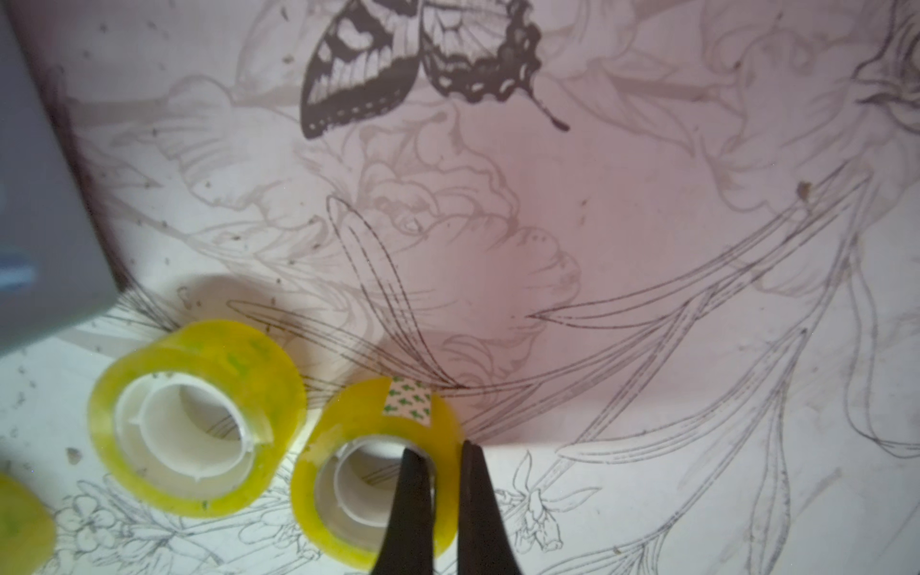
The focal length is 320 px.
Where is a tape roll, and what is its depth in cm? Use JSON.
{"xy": [199, 404], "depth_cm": 10.2}
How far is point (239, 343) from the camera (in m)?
0.09
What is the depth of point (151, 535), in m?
0.11
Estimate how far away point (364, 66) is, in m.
0.08
